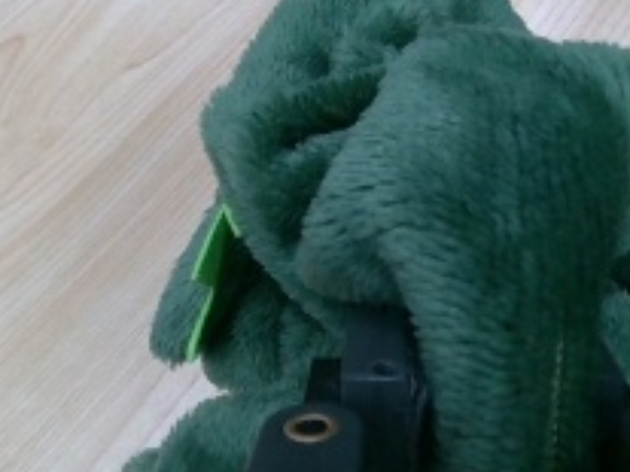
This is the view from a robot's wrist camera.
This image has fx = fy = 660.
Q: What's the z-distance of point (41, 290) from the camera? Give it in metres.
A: 0.270 metres
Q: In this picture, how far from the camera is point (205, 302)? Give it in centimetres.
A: 12.5 centimetres
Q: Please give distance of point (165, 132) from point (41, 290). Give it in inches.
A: 3.2 inches
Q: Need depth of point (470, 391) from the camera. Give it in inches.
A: 2.7 inches
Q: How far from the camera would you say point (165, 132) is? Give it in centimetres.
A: 28.6 centimetres
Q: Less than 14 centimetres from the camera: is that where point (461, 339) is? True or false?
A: true
